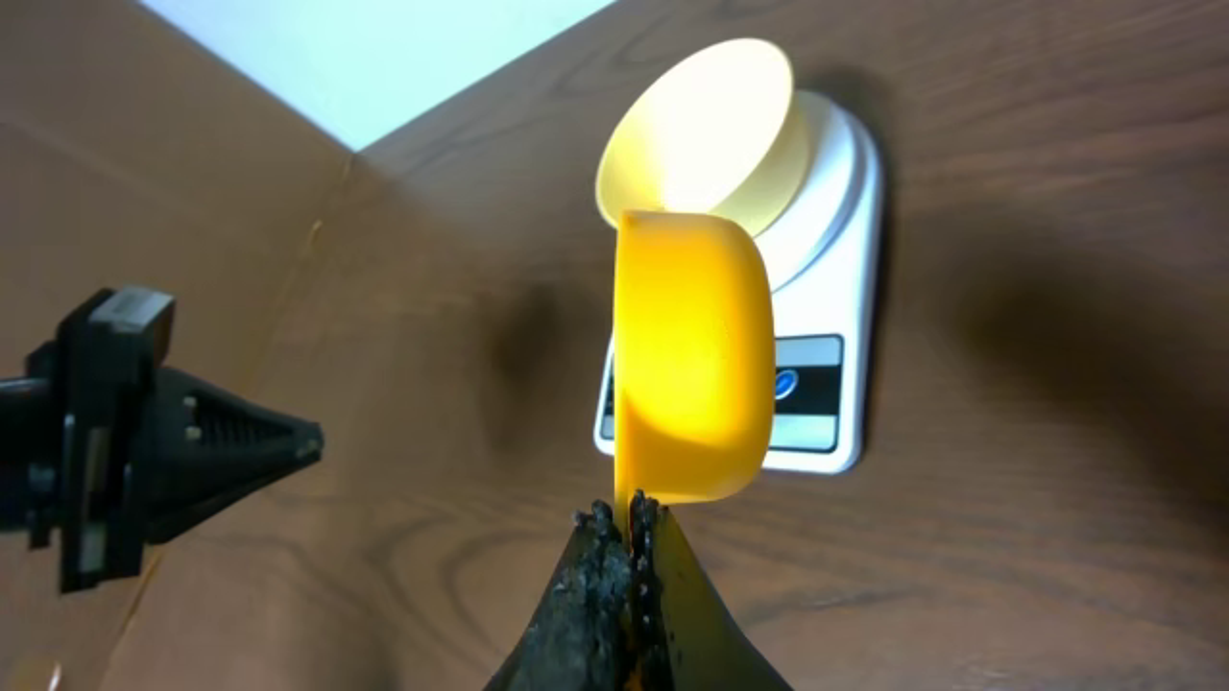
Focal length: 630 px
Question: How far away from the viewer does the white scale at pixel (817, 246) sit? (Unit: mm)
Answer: 301 millimeters.

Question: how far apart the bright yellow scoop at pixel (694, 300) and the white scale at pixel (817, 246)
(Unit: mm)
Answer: 212 millimeters.

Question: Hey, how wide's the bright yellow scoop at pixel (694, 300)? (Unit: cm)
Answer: 2.9 centimeters.

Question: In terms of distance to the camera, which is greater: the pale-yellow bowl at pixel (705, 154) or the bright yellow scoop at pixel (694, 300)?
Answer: The pale-yellow bowl.

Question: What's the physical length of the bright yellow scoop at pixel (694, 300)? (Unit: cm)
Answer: 5.5 centimeters.

